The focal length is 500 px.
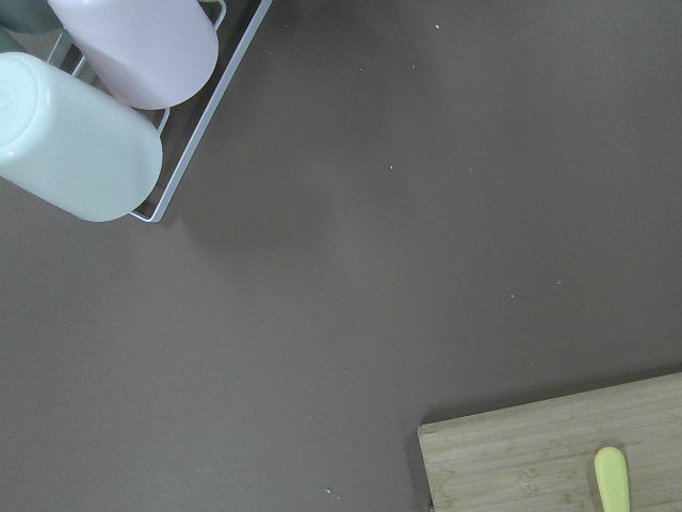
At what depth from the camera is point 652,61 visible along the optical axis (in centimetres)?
37.1

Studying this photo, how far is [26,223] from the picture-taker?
15.99 inches

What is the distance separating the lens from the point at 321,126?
1.275 feet

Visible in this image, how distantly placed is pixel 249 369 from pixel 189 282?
8.5 cm

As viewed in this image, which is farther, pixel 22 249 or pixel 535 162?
pixel 22 249

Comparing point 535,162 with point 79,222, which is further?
point 79,222

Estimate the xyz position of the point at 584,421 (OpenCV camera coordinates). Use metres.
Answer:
(0.179, 0.120, 0.365)

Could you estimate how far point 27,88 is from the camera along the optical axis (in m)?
0.235

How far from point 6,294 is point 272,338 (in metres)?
0.225

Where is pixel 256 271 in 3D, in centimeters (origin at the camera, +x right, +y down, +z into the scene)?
(-6.8, 1.0, 39.5)

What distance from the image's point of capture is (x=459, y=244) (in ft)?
1.260

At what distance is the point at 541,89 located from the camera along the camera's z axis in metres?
0.377

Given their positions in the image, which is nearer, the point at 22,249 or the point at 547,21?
the point at 547,21

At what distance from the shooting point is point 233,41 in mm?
386

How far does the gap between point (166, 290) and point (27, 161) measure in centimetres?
17.6

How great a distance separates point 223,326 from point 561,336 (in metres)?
0.264

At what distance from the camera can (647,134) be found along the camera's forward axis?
373 mm

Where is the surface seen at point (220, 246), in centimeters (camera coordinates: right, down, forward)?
(-9.7, -1.0, 39.6)

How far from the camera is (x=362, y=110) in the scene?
38.6cm

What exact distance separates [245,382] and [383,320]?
0.397ft

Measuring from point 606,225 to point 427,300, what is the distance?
0.147 m
